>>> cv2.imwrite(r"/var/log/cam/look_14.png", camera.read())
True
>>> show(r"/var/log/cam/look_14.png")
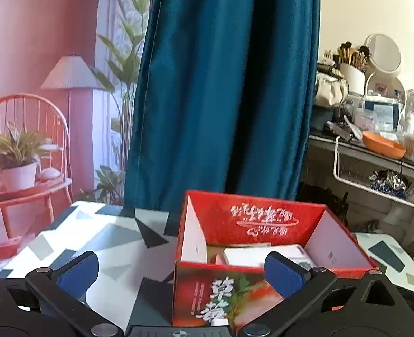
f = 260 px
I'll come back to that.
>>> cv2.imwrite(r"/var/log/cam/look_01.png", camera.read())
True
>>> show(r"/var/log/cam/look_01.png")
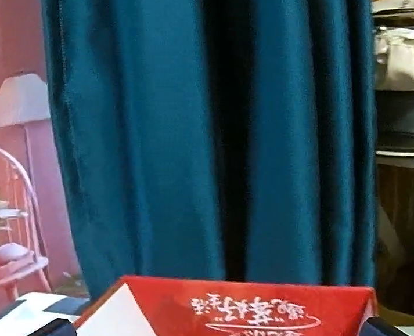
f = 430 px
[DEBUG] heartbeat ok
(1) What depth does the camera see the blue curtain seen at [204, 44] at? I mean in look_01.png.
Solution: I'd say 54.8 cm.
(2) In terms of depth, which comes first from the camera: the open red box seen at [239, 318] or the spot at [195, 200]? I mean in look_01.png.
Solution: The open red box seen at [239, 318] is closer.
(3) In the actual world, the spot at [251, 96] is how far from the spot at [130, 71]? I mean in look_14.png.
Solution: That's roughly 66.3 cm.
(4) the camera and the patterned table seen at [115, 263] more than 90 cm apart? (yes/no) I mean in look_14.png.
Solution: No
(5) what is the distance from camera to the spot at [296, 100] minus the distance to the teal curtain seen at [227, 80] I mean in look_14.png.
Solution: Around 8.2 cm deeper.
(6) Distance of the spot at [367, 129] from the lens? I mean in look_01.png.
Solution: Looks like 60.4 cm.
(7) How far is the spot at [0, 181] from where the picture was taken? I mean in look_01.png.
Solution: It's 98.3 cm away.
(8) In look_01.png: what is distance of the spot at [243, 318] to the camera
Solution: It's about 48.3 cm away.
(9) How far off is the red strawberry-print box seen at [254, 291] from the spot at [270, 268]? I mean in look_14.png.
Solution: Straight line: 20.5 cm.
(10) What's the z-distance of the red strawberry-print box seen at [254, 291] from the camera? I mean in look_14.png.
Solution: That's 30.3 cm.
